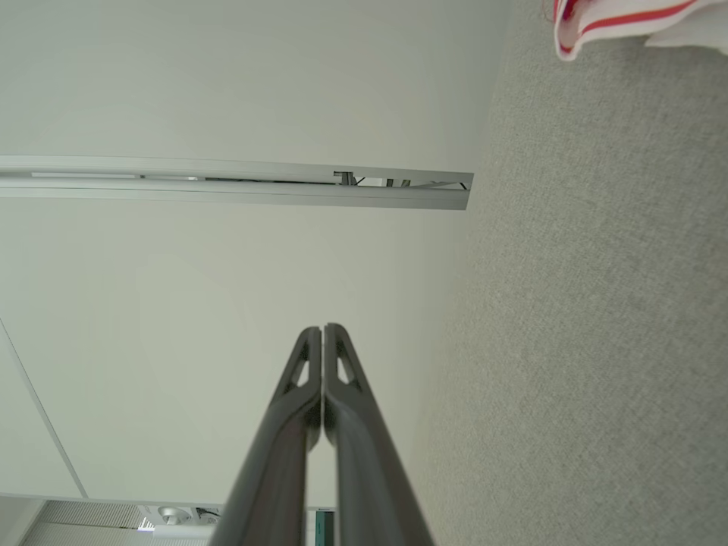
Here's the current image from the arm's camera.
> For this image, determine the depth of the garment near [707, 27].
6.0in.
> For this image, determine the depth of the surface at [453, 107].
25.9in.
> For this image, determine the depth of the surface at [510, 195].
11.3in.
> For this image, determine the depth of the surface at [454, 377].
14.4in.
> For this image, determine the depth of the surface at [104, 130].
24.6in.
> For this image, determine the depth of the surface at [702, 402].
5.5in.
